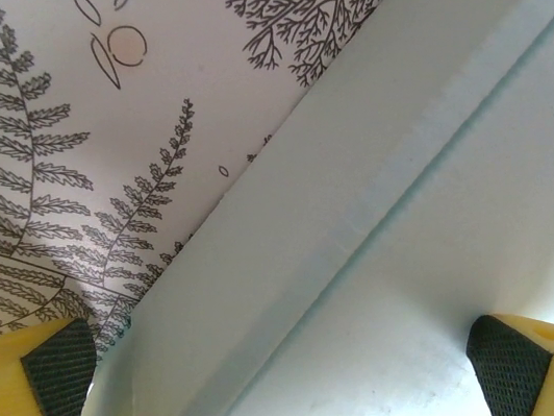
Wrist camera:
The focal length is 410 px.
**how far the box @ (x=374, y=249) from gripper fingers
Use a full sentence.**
Distance from the claw tips to the box @ (x=374, y=249) is estimated at 0.039 metres.

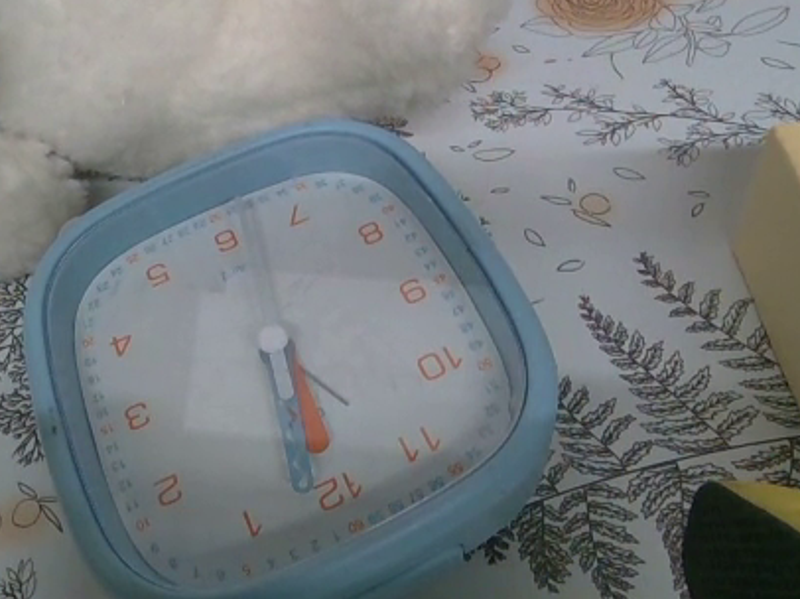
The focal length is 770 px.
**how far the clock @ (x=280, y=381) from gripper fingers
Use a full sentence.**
Distance from the claw tips to the clock @ (x=280, y=381) is estimated at 0.051 metres.

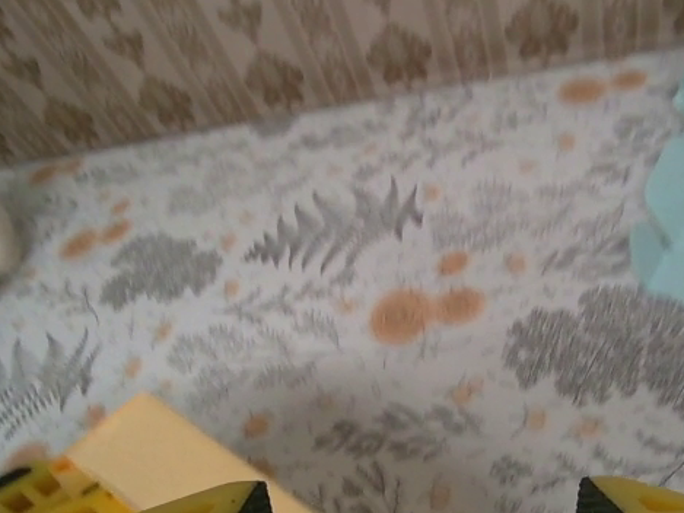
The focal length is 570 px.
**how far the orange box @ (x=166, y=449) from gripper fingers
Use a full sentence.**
Distance from the claw tips to the orange box @ (x=166, y=449) is estimated at 0.165 metres.

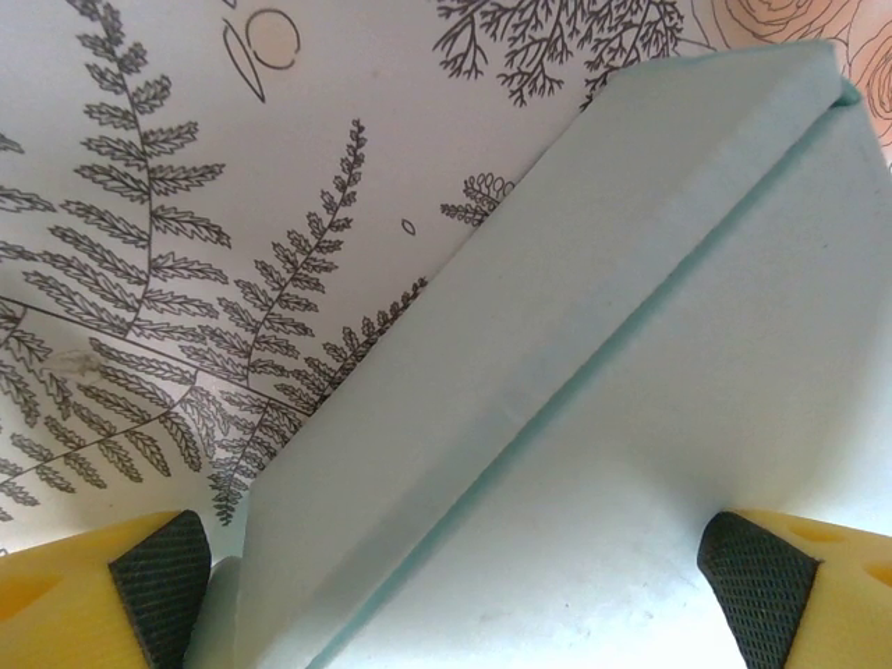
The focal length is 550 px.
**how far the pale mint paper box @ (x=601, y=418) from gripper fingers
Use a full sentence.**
Distance from the claw tips to the pale mint paper box @ (x=601, y=418) is estimated at 0.037 metres.

